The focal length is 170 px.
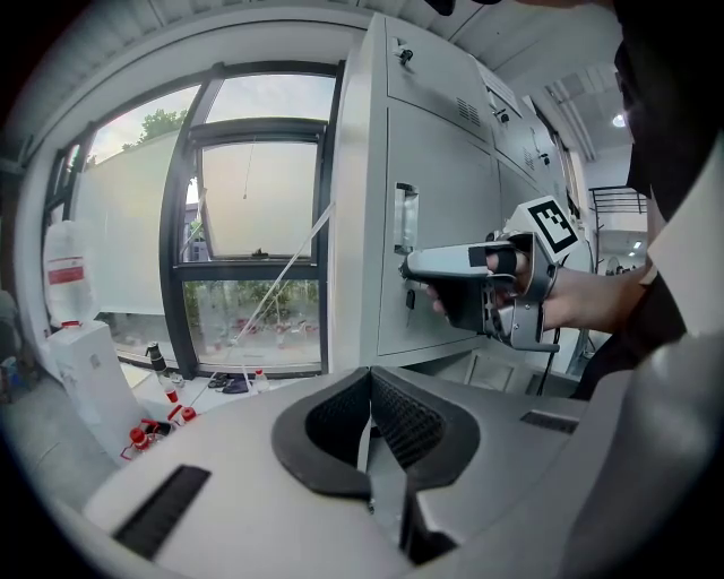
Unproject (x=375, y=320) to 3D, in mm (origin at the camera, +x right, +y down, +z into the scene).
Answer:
(17, 52, 254)

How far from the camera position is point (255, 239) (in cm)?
93.4

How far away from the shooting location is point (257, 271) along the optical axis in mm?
811

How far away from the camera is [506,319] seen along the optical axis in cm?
13.7

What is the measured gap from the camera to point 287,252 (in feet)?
3.31

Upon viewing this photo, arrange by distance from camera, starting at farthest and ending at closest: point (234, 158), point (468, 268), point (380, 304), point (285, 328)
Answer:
point (285, 328) > point (234, 158) > point (380, 304) > point (468, 268)

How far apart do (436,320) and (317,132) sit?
1.16 meters

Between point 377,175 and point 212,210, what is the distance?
1.16m

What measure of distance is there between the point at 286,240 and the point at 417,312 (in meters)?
0.96

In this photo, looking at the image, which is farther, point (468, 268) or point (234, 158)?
point (234, 158)

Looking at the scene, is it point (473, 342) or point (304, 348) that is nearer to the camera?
point (473, 342)

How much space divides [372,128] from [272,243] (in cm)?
96.2

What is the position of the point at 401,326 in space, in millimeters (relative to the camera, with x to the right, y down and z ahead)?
(60, 65, 268)

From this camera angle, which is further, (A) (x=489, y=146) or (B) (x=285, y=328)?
(B) (x=285, y=328)

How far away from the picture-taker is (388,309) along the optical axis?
0.26 meters

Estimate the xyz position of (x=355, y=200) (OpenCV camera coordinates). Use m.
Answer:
(-0.013, -0.146, 0.273)

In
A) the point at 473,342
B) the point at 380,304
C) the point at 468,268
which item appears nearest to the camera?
the point at 468,268

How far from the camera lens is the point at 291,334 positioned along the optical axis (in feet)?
3.93

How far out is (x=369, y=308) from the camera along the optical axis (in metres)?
0.25

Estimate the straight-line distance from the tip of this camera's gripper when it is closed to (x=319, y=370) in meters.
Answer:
1.06

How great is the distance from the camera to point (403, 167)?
0.23 m

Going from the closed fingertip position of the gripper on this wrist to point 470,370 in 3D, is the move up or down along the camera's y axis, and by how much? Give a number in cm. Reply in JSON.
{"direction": "down", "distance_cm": 15.0}

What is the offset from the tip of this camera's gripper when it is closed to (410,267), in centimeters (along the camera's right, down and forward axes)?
(3.8, -7.2, 5.7)

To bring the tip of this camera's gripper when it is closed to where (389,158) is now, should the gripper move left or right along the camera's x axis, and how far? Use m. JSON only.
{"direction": "right", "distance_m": 0.031}

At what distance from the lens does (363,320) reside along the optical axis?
249mm

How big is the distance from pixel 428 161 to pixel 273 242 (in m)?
0.99

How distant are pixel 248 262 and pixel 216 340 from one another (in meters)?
0.63
